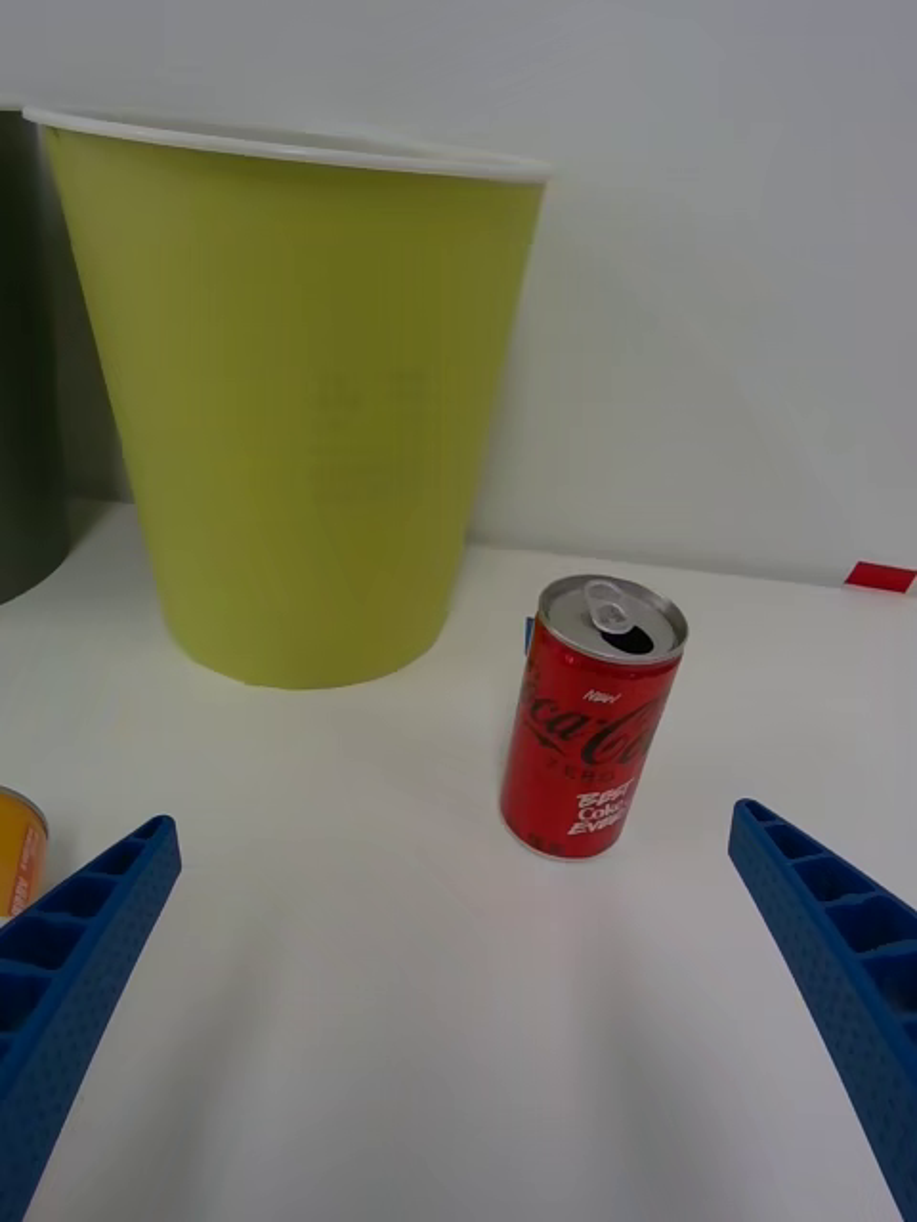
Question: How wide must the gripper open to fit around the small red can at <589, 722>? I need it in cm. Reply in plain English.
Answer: From the image, the width of the small red can at <589, 722> is estimated at 5.0 cm.

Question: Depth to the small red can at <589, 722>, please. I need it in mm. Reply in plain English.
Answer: Relative to the camera, the small red can at <589, 722> sits at a depth of 255 mm.

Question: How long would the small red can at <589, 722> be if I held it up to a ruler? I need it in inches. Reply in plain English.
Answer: Tip to tip, the small red can at <589, 722> measures about 4.4 in.

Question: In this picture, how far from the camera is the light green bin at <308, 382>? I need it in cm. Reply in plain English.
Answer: Measured from the camera, the light green bin at <308, 382> is 27.3 cm away.

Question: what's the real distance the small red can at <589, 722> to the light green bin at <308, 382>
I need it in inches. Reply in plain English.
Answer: A straight line from the small red can at <589, 722> to the light green bin at <308, 382> would be 6.2 in long.

